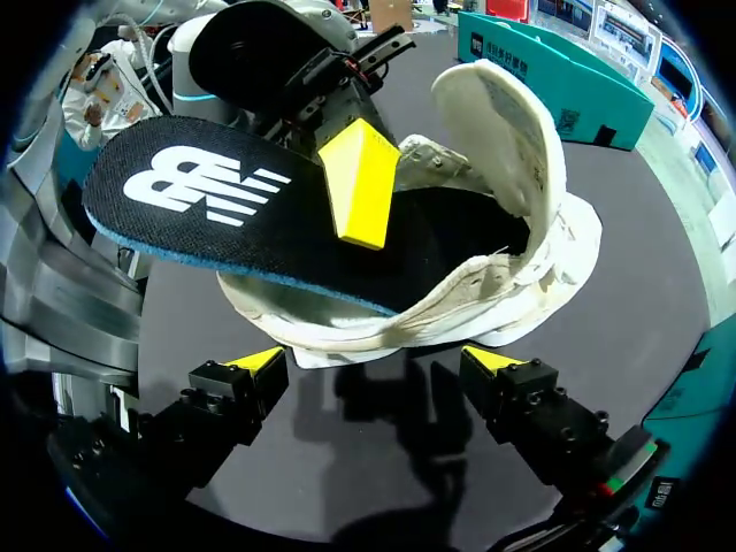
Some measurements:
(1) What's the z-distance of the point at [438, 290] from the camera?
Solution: Roughly 8.8 centimetres.
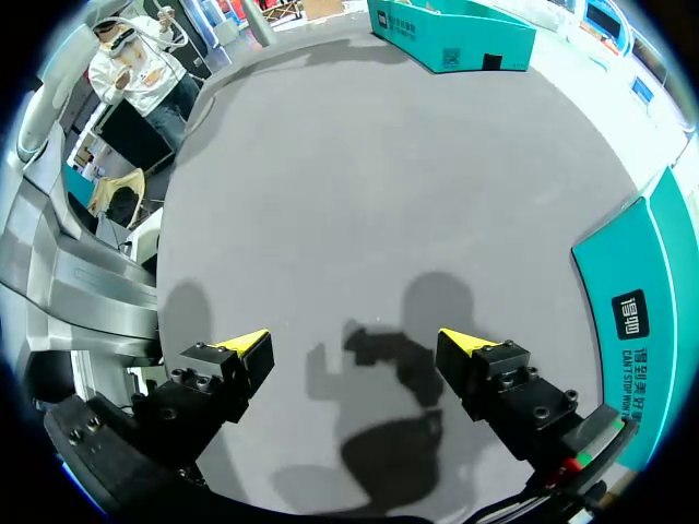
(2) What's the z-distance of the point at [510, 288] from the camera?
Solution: Roughly 20.6 centimetres.
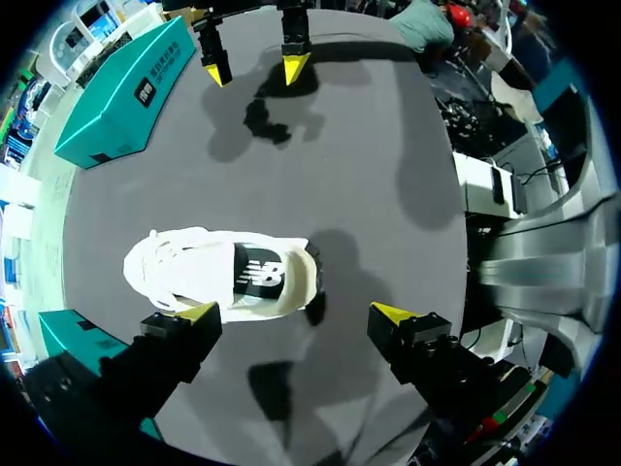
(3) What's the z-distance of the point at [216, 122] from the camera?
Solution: Roughly 30.8 centimetres.
